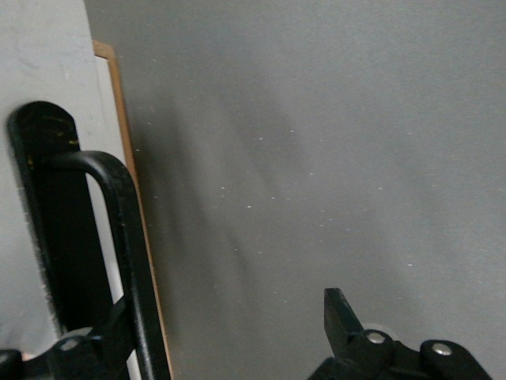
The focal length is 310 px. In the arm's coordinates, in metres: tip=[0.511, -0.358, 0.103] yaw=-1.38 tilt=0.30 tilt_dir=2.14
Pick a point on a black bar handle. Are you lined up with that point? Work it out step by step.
Black bar handle: at (126, 238)
Spot straight below the gripper: (278, 240)
Error right in the picture ≈ -0.027 m
Error up in the picture ≈ 0.053 m
Picture right, in the arm's axes = (cos(yaw), sin(yaw)) = (cos(-1.38), sin(-1.38)) = (0.190, -0.982)
Picture up, in the arm's axes = (-sin(yaw), cos(yaw)) = (0.982, 0.190)
Move = error right * picture right + error up * picture up = -0.027 * (0.190, -0.982) + 0.053 * (0.982, 0.190) = (0.047, 0.037) m
Target = tip + move = (0.511, -0.358) + (0.047, 0.037) = (0.558, -0.321) m
Distance to move = sqrt(0.047^2 + 0.037^2) = 0.060 m
Lined up (within 0.02 m)? 0.060 >= 0.02, so no
